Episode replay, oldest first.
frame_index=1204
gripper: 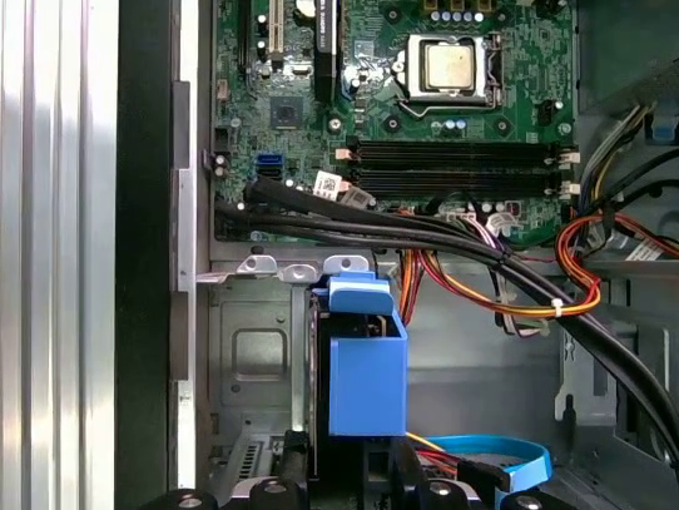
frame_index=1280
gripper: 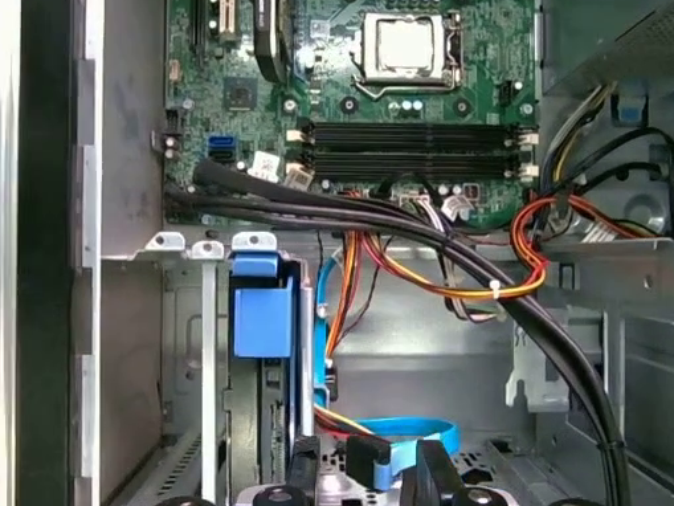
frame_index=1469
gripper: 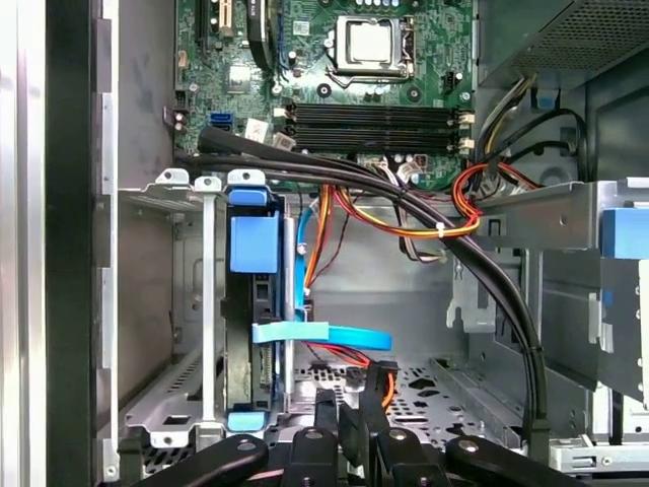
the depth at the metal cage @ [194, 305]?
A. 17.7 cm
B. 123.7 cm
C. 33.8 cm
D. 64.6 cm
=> C.
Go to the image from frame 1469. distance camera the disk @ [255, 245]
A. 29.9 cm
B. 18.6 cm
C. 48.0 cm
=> B.
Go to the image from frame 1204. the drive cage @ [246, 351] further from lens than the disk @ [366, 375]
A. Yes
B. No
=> A.
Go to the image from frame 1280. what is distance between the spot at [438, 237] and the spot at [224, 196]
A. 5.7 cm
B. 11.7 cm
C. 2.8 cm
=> B.
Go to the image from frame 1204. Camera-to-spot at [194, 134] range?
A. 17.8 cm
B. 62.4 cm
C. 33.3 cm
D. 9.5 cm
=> A.
